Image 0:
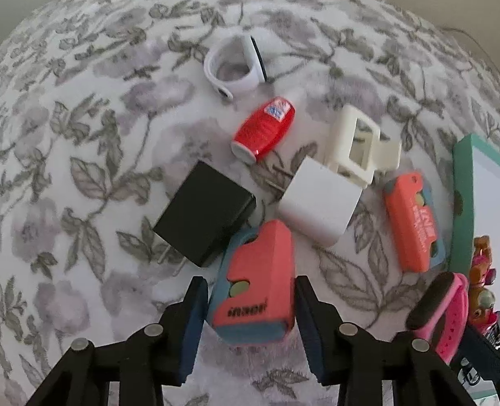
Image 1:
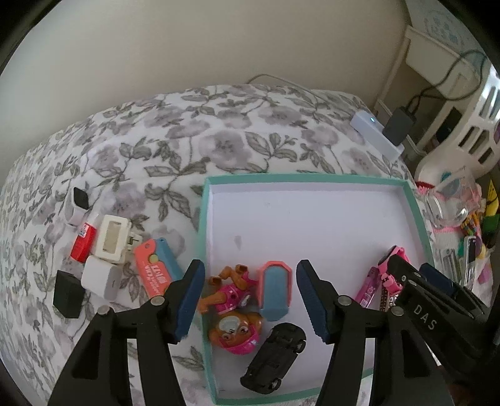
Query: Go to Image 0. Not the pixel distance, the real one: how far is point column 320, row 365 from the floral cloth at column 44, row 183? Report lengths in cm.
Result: It's about 24.9 centimetres.
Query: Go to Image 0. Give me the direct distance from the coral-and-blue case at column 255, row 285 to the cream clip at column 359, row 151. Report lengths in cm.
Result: approx 11.6 centimetres
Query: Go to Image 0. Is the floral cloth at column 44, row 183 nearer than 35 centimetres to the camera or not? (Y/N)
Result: Y
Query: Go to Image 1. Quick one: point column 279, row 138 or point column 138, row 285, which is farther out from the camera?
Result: point column 279, row 138
